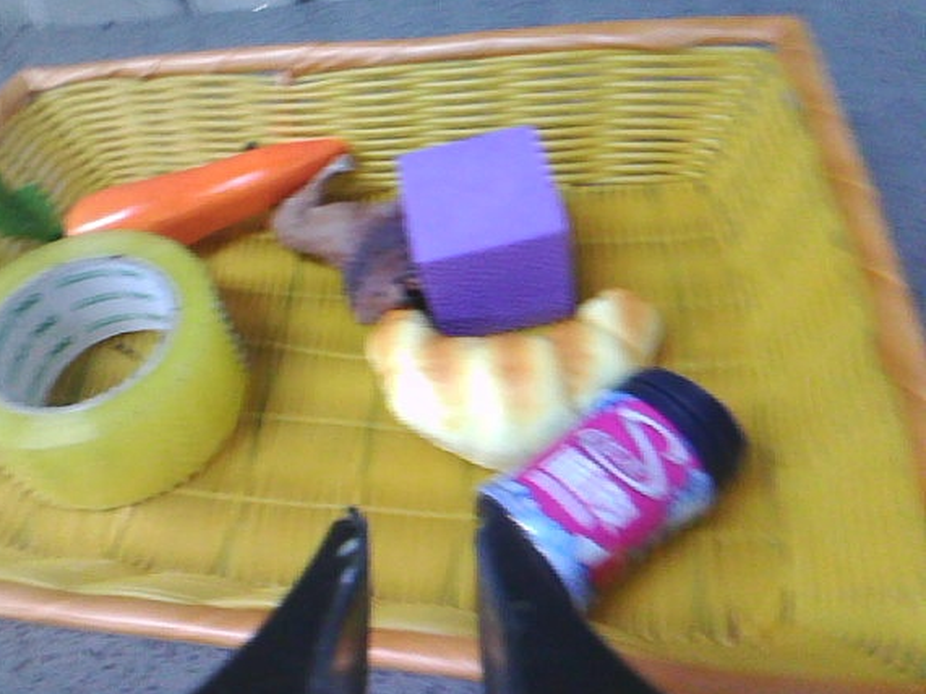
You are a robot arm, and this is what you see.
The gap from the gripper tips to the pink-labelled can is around 0.141 m.
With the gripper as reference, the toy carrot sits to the left.
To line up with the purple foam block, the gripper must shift right.
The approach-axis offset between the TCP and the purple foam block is 0.203 m.
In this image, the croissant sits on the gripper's right.
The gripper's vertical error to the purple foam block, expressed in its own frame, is 0.010 m up.
